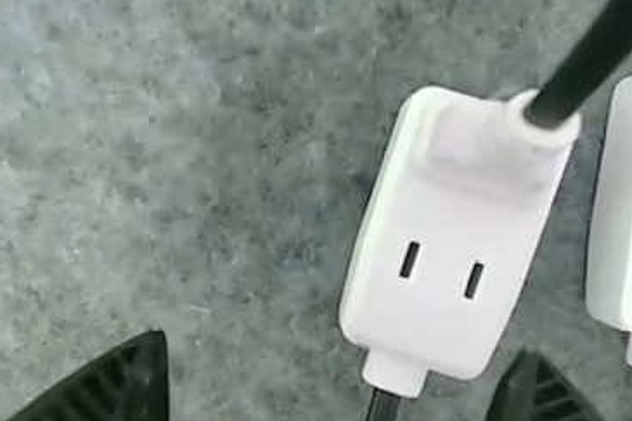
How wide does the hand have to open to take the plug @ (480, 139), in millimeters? My estimate is 31 millimeters.
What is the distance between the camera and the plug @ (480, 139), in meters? It's roughly 0.123 meters from the lens.
